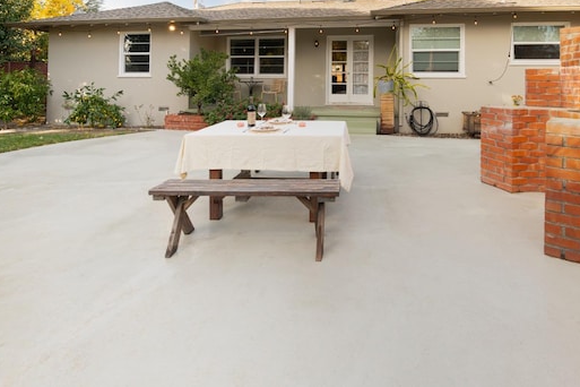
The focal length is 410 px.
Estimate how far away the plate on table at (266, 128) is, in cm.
367.3
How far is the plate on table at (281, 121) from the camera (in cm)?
430.9
